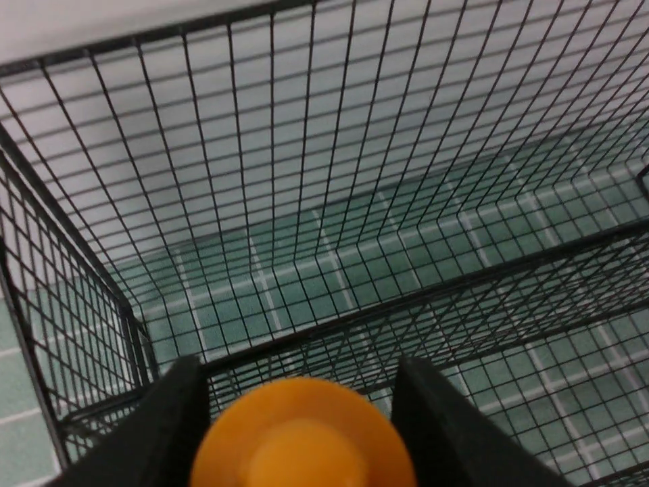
- What's the z-distance of the spot at <646, 331> from the camera, in centimetres? Tell me briefly.
- Looks like 41 centimetres.
- Would you say the spot at <589, 409> sits under 70 centimetres away from the camera? Yes or no?
- Yes
- Which one is more in the foreground, the spot at <312, 259> or the spot at <169, 374>? Tell me briefly.
- The spot at <169, 374> is closest.
- Which is at a greater distance from the camera, the spot at <412, 385> or the spot at <585, 335>? Tell me briefly.
- Looks like the spot at <585, 335>.
- Give the depth of the spot at <469, 437> relative to the camera. (Unit: centimetres) Tell me briefly.
- It's roughly 9 centimetres from the lens.
- Roughly how far is the spot at <412, 385> from the spot at <169, 374> in the actual scene, in centimetres? Tell me briefly.
- It comes to 4 centimetres.
